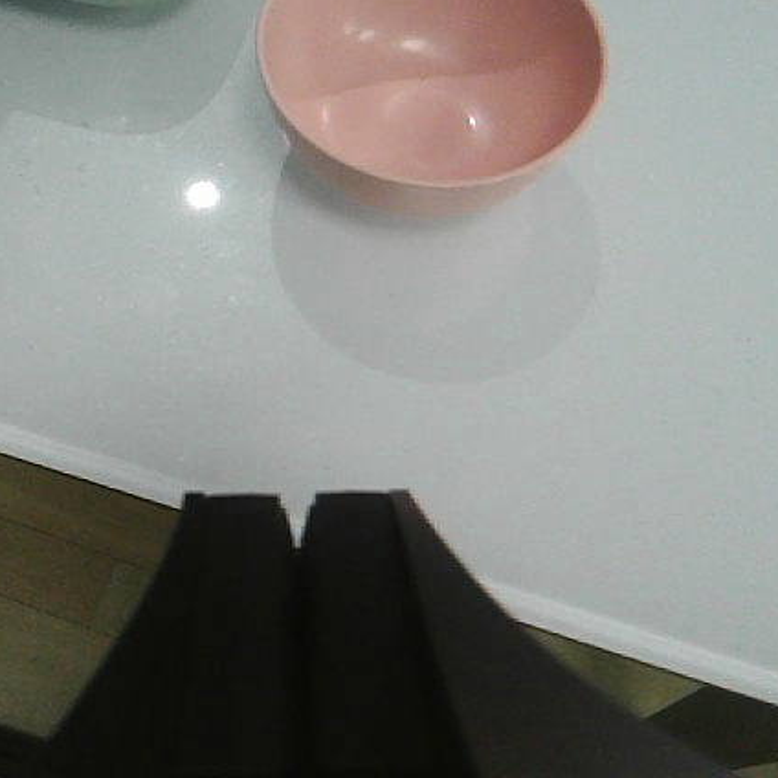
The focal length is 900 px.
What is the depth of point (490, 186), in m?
0.324
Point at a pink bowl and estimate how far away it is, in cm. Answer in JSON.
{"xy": [430, 50], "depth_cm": 39.2}
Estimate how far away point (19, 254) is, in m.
0.371
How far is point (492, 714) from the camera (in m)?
0.071
